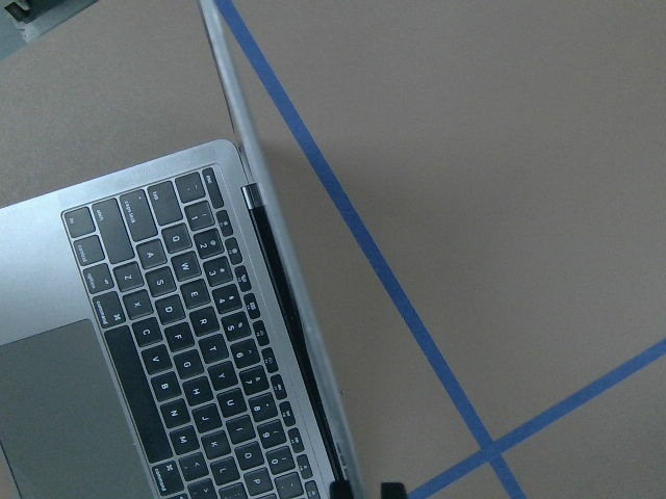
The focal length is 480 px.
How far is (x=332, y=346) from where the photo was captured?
34.1 cm

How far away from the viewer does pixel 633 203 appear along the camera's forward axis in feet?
1.121

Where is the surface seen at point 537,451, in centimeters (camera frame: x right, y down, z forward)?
(14.8, 14.5, 34.9)

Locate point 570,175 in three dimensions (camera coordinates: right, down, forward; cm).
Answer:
(16.7, -5.4, 34.0)

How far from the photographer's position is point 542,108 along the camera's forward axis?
0.337 metres

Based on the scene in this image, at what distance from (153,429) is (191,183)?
160 millimetres

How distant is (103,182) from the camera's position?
1.014 feet

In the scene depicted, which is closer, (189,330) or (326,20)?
(189,330)

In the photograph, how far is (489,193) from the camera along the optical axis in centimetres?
33.9

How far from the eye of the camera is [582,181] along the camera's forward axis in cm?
34.0

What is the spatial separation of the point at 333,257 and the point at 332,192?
0.045m

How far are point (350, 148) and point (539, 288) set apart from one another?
0.167 meters

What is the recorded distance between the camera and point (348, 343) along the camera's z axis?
34.1cm

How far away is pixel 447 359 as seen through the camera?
0.344m

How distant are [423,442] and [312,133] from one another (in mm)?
233

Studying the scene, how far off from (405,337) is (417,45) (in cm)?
20.4

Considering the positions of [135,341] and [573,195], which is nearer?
[135,341]

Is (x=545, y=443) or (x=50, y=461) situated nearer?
(x=50, y=461)

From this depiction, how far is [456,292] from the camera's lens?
1.122 ft

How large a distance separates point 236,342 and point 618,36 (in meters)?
0.336

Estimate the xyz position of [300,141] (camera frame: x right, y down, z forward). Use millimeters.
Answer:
(-23, -76, 334)
